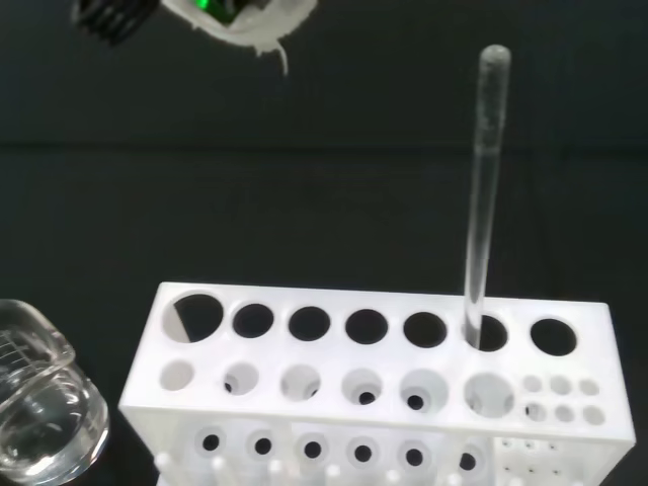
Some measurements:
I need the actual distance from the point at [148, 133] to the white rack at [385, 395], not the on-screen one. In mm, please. Around 360 mm
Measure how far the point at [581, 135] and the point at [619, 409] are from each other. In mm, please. Around 302 mm
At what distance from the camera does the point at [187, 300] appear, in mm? Around 326 mm
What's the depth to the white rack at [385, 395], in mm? Around 278 mm
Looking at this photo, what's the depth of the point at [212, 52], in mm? Around 615 mm
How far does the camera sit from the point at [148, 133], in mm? Around 542 mm
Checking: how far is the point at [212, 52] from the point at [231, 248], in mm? Around 255 mm
